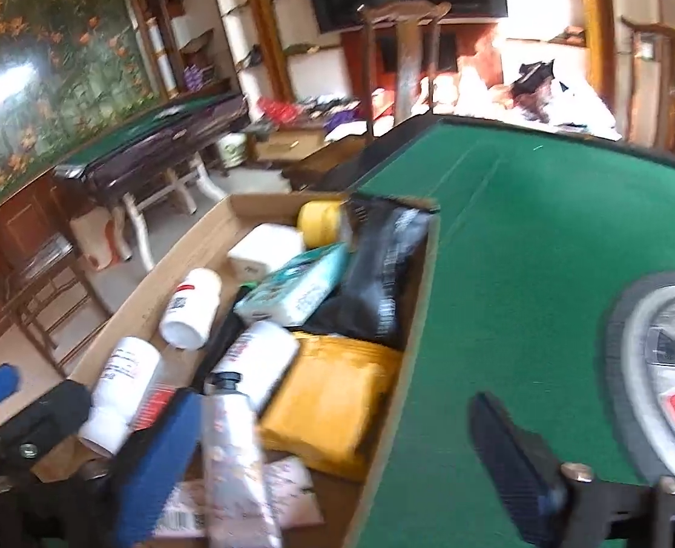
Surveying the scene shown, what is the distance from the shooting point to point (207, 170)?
2.74 m

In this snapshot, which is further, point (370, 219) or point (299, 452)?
point (370, 219)

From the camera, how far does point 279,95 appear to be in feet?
8.51

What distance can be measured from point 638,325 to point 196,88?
131.23 inches

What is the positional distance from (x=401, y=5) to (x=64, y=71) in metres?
2.55

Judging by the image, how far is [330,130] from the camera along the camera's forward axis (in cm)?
210.1

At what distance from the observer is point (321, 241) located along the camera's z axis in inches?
11.86

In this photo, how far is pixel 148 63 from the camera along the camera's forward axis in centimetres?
244.5

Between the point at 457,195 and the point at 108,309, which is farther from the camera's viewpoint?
the point at 108,309

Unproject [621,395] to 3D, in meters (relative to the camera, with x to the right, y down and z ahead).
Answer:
(0.167, 0.068, 0.163)

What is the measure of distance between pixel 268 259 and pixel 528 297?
193 millimetres

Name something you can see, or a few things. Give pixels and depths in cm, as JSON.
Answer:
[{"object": "yellow packet", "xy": [334, 406], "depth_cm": 17.0}]

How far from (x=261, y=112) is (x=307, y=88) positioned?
38.5 centimetres

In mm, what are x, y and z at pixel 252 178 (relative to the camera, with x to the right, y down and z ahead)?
(-606, -693, 2576)

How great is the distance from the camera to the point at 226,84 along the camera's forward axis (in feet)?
9.24

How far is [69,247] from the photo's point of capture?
1258 millimetres

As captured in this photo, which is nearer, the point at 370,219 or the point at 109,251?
the point at 370,219

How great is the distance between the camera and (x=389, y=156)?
0.48 metres
